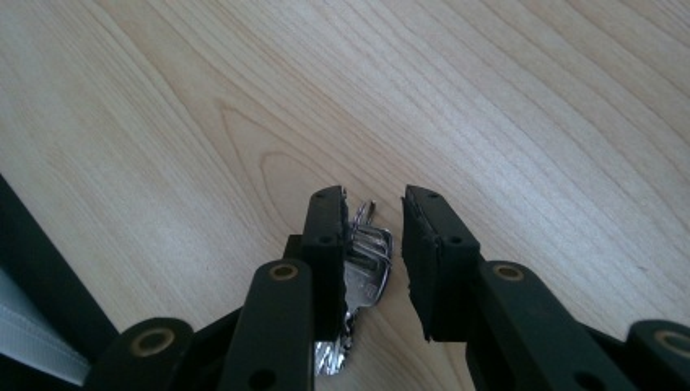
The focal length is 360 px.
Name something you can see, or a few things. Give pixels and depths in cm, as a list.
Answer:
- tabletop [489, 98]: 13.2 cm

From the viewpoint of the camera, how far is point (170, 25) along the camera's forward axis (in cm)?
15.6

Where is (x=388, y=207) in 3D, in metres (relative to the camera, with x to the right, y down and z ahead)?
(0.017, 0.005, 0.136)

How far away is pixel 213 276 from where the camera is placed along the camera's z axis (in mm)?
146

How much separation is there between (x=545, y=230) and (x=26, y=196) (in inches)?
8.78

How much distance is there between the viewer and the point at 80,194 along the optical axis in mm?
158

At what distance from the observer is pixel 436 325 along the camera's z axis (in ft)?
0.254

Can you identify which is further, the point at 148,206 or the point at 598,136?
the point at 148,206

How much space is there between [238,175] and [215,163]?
1.2 centimetres

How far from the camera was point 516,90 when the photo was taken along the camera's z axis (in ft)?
0.428

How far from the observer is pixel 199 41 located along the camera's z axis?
0.153m

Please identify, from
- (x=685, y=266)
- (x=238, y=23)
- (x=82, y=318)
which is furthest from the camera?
(x=82, y=318)

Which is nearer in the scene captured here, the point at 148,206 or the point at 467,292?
the point at 467,292

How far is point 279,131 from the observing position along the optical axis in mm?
145

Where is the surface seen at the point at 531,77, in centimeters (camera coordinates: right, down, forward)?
(6.9, -4.3, 13.0)

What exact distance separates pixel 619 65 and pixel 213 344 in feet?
0.507

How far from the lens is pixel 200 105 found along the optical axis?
0.151 metres

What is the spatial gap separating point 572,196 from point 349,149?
83 mm
